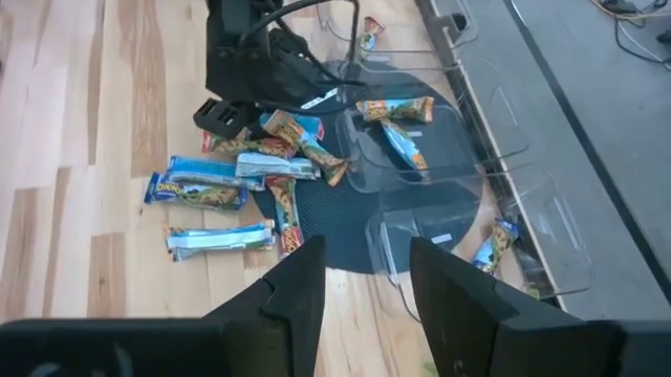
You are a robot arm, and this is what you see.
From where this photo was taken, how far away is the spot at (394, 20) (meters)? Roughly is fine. 0.67 m
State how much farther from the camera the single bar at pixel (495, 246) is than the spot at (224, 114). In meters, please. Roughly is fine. 0.09 m
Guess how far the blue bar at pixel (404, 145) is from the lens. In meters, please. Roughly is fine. 0.52 m
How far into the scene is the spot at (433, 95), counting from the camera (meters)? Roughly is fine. 0.61 m
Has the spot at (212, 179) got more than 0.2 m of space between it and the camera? yes
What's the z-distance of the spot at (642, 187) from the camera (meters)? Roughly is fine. 1.76 m
